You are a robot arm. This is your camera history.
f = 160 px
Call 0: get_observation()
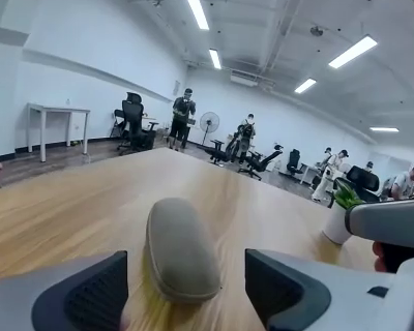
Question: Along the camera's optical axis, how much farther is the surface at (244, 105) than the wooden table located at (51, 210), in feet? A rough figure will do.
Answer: 18 feet

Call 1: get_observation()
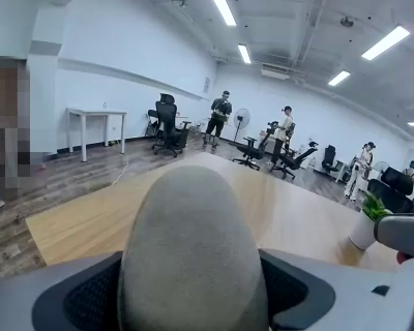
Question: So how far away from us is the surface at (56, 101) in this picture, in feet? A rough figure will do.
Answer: 5 feet

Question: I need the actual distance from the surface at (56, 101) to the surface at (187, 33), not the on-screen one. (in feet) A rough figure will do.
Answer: 12 feet

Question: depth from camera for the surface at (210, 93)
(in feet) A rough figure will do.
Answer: 20 feet

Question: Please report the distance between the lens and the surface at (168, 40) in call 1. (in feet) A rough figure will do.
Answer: 10 feet

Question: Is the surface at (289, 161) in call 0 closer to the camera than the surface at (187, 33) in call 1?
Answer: no

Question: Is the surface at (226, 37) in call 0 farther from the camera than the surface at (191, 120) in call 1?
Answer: no

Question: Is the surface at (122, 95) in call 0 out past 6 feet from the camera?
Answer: yes

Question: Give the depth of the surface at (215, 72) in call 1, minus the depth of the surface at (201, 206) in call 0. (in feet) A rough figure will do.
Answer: 18 feet

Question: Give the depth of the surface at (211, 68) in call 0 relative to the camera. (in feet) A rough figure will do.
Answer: 18 feet

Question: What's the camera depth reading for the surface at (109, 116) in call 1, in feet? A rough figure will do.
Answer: 8 feet

